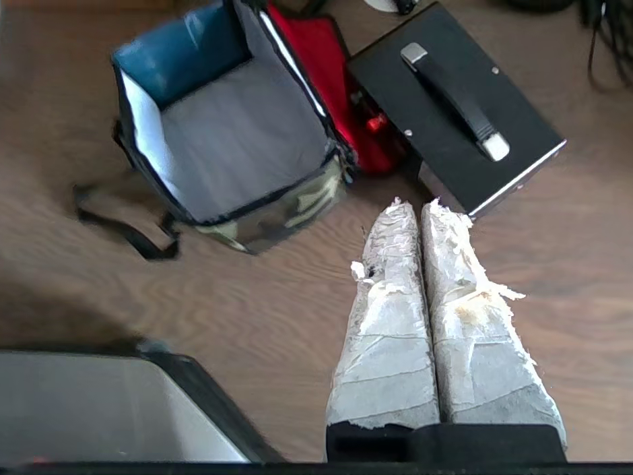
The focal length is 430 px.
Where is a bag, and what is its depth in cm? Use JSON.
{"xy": [233, 143], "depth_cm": 70.9}
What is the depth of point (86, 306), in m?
0.663
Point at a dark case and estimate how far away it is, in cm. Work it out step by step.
Pixel: (467, 123)
Opposite edges: (381, 37), (517, 188)
Span in pixels = sqrt((517 - 381)^2 + (188 - 37)^2) = 203 px
Physical span ≈ 27.6 cm
Depth = focal length * physical span / span in pixels = 430 * 27.6 / 203 = 58.5 cm
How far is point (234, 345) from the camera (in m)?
0.651
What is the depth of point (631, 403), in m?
0.638
